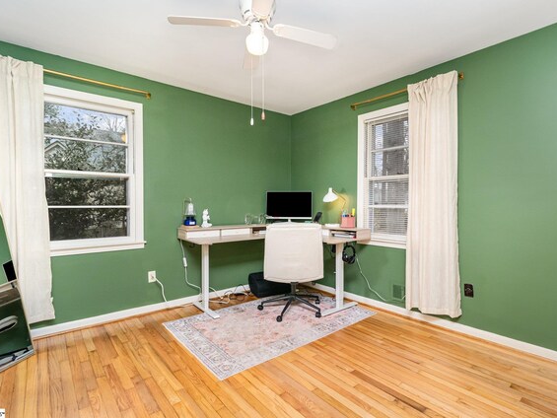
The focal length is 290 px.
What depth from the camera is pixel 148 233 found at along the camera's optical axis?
10.5 feet

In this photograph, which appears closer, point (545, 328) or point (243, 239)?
point (545, 328)

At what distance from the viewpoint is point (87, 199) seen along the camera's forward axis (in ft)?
9.66

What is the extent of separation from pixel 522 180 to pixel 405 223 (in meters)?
1.11

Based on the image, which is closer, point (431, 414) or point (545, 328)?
point (431, 414)

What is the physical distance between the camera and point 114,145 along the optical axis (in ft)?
10.2

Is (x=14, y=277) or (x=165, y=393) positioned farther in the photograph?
(x=14, y=277)

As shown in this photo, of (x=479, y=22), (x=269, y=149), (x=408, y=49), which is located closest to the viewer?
(x=479, y=22)

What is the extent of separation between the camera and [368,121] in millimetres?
3420

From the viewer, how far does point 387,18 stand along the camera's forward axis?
6.70ft

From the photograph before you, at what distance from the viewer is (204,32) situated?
227 centimetres

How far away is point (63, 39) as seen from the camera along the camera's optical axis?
2451 millimetres

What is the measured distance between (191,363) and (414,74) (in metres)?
3.31

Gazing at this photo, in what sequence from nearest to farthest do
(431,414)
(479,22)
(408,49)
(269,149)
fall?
(431,414)
(479,22)
(408,49)
(269,149)

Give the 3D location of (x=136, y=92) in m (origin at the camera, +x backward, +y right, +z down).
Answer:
(-3.07, -1.46, -1.20)

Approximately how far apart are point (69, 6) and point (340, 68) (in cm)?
218

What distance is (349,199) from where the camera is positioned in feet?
11.8

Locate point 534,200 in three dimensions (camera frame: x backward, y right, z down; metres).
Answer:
(-2.17, 2.00, -0.07)

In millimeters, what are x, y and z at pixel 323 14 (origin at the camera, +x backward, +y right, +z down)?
(-2012, 319, -1355)

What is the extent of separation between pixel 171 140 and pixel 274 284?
208 cm

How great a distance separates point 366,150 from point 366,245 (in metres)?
1.15

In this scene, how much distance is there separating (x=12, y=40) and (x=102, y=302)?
237 cm

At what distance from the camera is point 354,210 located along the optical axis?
138 inches
